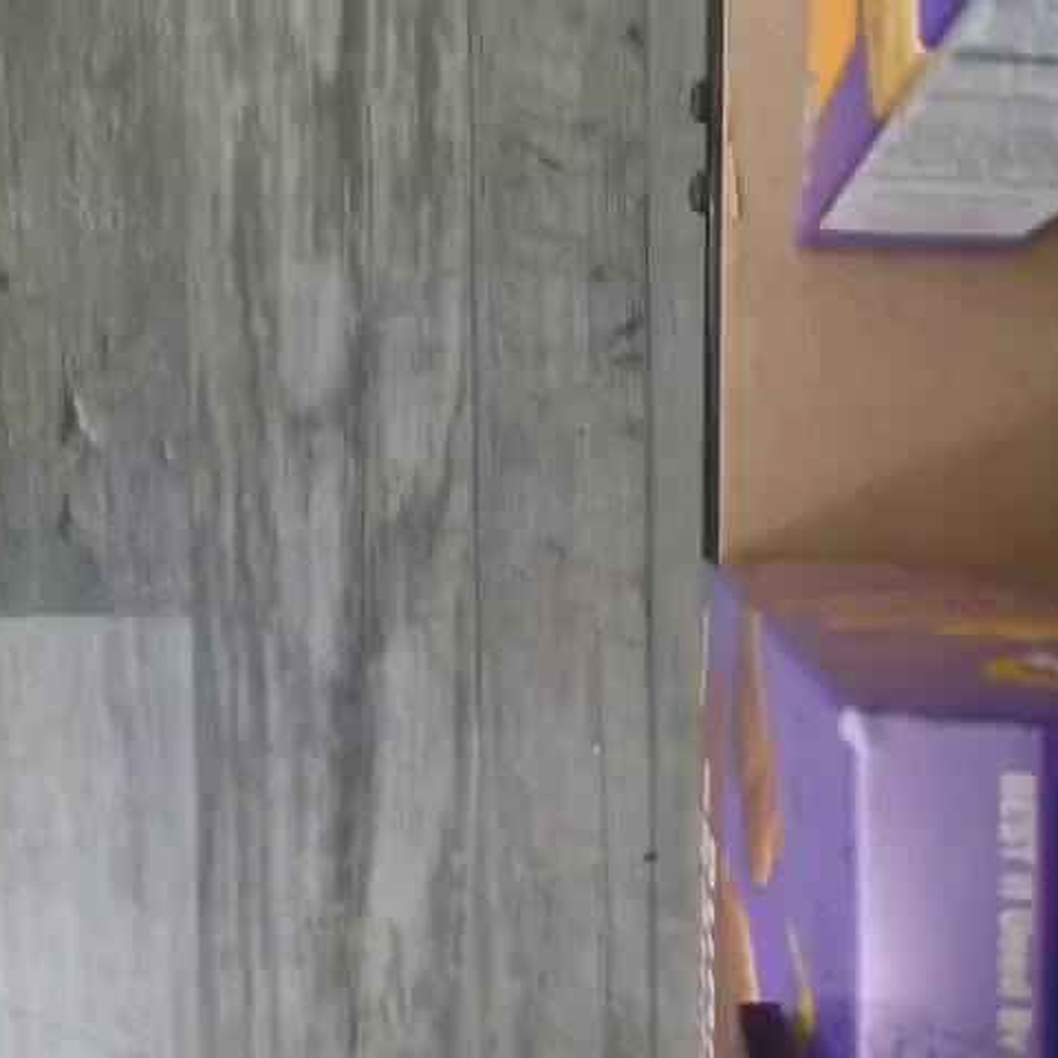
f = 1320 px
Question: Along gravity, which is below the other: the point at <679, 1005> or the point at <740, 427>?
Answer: the point at <679, 1005>

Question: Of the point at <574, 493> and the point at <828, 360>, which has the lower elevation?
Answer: the point at <574, 493>

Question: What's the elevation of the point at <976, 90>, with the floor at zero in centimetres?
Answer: ~18.5 centimeters

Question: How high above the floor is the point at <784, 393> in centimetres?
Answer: ~6.9 centimeters

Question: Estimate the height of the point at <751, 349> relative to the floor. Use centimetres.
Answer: ~6.9 centimeters

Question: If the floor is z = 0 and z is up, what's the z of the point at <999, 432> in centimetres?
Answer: ~7.1 centimeters

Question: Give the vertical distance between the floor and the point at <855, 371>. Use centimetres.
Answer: ~7.0 centimeters

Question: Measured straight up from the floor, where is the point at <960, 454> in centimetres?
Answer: ~7.1 centimeters

